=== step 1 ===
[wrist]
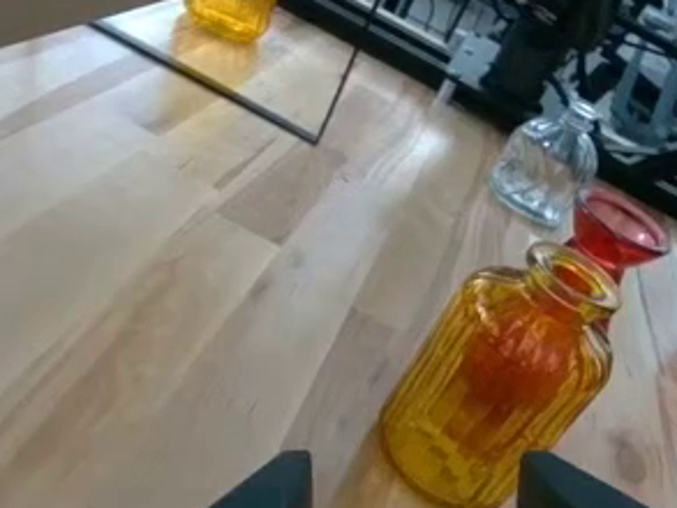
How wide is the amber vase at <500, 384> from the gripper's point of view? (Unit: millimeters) The real-world width of the amber vase at <500, 384> is close to 59mm.
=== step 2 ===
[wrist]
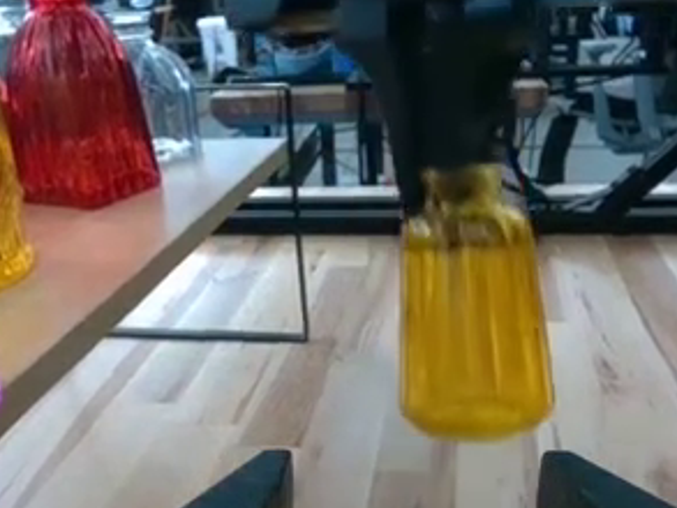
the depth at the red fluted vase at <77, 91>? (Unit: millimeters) The camera depth at the red fluted vase at <77, 91> is 347mm.
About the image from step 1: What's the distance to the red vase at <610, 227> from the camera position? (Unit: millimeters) Measured from the camera, the red vase at <610, 227> is 285mm away.
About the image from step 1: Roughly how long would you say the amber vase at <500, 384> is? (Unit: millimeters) At full length, the amber vase at <500, 384> measures close to 103mm.
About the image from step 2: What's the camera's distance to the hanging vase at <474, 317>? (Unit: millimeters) Measured from the camera, the hanging vase at <474, 317> is 301mm away.
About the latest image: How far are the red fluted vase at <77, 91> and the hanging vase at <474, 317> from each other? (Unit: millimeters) As the crow flies, the red fluted vase at <77, 91> to the hanging vase at <474, 317> is 213mm.
